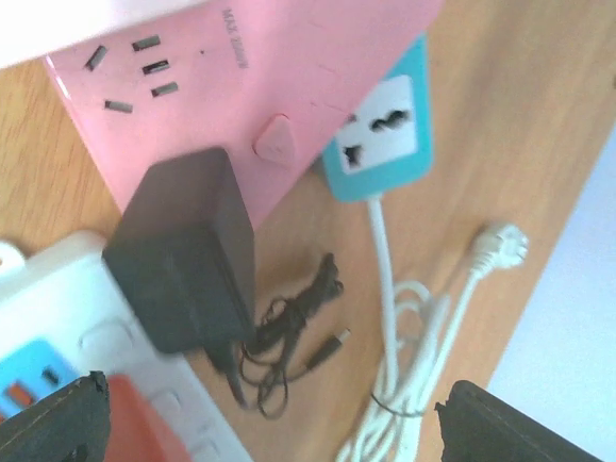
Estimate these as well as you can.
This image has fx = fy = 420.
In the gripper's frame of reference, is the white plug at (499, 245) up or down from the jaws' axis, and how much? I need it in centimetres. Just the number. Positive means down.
+5.2
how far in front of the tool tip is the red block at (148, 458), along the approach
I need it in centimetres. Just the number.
0.9
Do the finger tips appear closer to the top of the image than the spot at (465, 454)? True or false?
True
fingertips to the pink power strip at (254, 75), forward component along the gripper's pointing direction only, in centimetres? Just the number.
6.3
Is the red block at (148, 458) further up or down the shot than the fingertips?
Down
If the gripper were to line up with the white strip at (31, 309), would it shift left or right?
left
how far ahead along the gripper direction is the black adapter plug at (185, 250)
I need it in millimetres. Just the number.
9
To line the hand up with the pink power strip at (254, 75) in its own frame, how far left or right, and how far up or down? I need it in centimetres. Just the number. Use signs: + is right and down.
-0.6, -6.5
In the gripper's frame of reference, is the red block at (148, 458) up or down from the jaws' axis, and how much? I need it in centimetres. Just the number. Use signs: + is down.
+3.1
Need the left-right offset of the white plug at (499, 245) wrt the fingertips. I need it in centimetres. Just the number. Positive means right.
+15.9
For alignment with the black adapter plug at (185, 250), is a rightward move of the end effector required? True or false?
False
